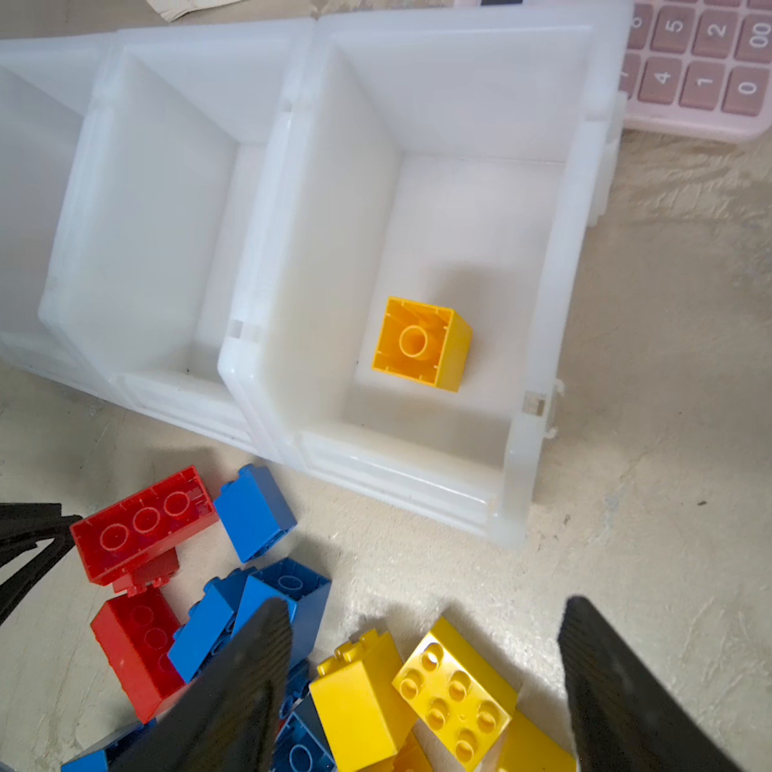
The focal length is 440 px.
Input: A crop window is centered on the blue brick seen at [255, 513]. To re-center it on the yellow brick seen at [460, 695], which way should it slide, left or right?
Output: Right.
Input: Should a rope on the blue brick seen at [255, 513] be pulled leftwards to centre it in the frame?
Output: No.
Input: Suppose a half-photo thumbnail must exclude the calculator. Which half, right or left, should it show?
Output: Left.
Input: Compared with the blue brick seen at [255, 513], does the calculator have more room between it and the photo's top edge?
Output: No.
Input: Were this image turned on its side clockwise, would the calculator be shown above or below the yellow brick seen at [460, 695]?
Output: Below.
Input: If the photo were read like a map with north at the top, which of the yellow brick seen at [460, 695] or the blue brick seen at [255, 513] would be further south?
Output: The yellow brick.
